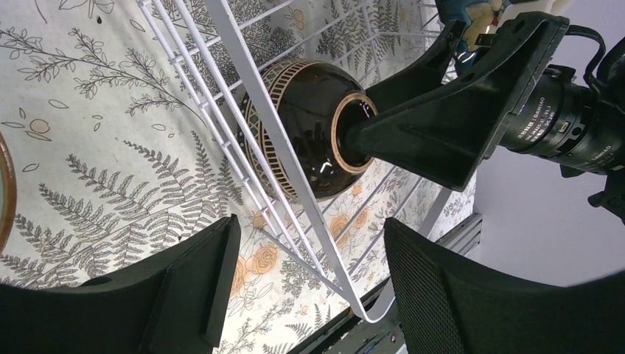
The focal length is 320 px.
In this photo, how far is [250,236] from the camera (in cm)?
26.9

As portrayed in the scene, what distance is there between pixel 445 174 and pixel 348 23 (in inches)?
8.04

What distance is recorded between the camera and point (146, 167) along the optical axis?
19.9cm

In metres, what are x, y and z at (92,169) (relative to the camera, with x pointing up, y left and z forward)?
(0.006, 0.126, 0.178)

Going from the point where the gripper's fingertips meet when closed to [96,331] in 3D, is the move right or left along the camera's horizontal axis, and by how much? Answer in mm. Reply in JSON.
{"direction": "left", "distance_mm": 36}

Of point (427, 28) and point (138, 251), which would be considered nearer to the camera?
point (138, 251)

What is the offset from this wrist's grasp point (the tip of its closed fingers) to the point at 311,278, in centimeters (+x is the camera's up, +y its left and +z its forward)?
(-8.6, 0.1, 18.8)

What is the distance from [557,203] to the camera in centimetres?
68.3

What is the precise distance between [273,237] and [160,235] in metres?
0.10

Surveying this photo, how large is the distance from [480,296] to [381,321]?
1.488 feet

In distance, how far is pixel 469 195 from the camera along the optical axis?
2.286 ft

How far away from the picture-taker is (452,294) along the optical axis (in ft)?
0.24

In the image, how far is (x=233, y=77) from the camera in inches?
9.19

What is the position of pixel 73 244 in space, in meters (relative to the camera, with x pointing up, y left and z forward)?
(-0.036, 0.136, 0.177)

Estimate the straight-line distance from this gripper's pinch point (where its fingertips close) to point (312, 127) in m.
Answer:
0.07

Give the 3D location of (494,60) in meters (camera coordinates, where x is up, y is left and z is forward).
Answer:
(0.064, -0.096, 0.167)

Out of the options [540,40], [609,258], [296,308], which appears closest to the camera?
[540,40]

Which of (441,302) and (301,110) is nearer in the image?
(441,302)

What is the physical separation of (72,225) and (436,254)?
0.624 ft

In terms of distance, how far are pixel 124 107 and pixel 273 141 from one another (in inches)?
4.49

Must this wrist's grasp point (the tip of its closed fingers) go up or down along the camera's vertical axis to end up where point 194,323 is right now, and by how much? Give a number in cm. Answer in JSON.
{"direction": "down", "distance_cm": 2.4}

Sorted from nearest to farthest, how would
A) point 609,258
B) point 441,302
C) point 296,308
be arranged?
point 441,302, point 296,308, point 609,258

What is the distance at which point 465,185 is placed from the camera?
0.626 ft

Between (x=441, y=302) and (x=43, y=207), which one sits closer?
(x=441, y=302)

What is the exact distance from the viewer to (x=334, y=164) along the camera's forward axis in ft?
0.66

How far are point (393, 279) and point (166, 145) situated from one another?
16.3 cm

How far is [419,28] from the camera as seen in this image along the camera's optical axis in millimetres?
423
